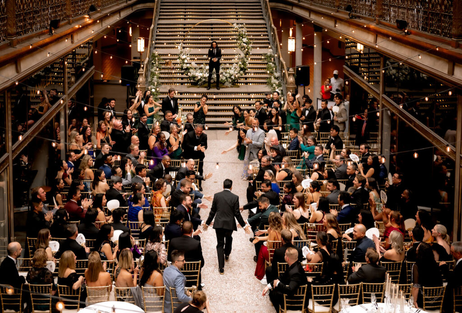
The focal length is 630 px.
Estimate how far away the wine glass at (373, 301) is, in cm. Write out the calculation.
Opposite edges: (372, 293), (375, 308)
Actual span ≈ 19.1 cm
Span in pixels = √((375 - 372)² + (308 - 293)²) = 15 px
Distance from the camera = focal length × actual span / span in pixels = 630 × 19.1 / 15 = 802.2 cm
